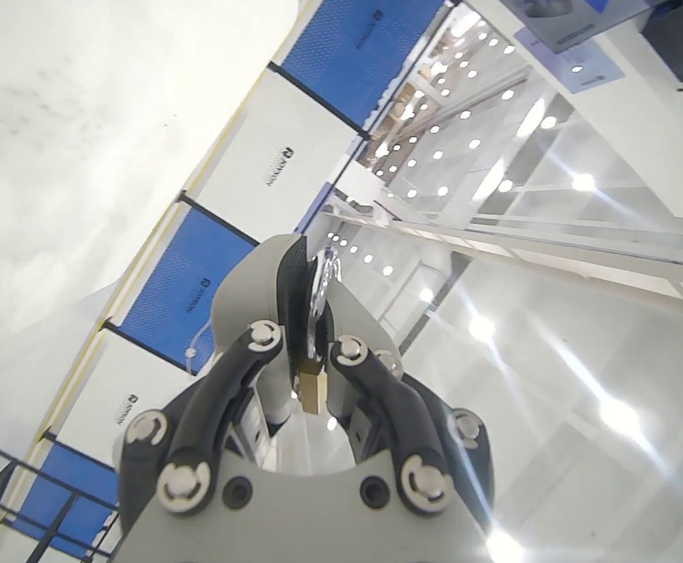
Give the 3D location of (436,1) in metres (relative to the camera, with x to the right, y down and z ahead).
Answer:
(0.846, -2.476, 2.747)

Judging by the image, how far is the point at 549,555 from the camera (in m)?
5.533

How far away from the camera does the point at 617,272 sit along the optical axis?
569.8cm

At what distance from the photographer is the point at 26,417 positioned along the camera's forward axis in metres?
2.785

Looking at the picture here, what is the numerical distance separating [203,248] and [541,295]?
691.8cm

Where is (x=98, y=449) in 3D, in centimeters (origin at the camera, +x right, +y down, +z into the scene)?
(-304.6, 212.8, 381.4)

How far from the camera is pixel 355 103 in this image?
115.00 inches

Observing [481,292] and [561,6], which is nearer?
[561,6]

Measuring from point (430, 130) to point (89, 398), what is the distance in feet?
31.948

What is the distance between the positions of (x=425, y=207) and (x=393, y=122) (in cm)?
271.3

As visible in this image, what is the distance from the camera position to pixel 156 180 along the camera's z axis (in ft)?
1.461

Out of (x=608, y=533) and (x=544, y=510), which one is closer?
(x=608, y=533)

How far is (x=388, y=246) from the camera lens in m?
9.433

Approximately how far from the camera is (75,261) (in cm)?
36.4

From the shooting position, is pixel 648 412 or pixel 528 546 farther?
pixel 528 546

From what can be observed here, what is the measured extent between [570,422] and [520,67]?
7145mm

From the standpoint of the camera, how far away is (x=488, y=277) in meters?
8.216

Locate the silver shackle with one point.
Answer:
[322, 279]
